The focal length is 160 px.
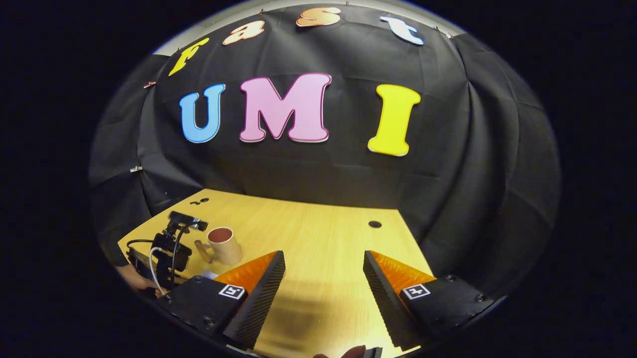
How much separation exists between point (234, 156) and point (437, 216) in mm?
1042

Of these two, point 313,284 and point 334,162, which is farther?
point 334,162

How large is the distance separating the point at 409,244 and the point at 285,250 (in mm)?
402

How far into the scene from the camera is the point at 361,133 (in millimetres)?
554

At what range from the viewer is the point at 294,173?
26.20 inches

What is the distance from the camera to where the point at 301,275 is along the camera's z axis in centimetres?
34.5

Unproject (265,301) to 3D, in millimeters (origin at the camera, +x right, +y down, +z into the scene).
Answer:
(-36, 90, 76)

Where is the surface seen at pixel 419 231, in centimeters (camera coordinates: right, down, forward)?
(54.1, 29.4, 71.6)

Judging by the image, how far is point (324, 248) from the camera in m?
0.45

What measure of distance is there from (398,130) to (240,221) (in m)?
0.73

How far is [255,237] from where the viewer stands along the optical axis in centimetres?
47.8

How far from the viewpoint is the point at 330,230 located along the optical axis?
1.784 ft

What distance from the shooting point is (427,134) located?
20.23 inches

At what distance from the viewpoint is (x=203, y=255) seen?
31.1 cm

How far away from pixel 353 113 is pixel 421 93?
31.5 centimetres

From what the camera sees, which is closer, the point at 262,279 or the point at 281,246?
the point at 262,279

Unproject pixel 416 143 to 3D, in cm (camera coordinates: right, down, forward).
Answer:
(38.4, -18.1, 53.8)

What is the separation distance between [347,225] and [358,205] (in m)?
0.16

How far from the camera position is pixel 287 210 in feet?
2.19

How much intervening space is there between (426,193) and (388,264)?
2.206 feet

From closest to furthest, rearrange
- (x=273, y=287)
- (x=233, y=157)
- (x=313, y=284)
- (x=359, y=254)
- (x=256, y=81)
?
(x=273, y=287)
(x=313, y=284)
(x=359, y=254)
(x=256, y=81)
(x=233, y=157)

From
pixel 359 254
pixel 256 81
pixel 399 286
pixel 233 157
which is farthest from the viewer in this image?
pixel 233 157

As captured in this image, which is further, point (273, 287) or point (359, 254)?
point (359, 254)
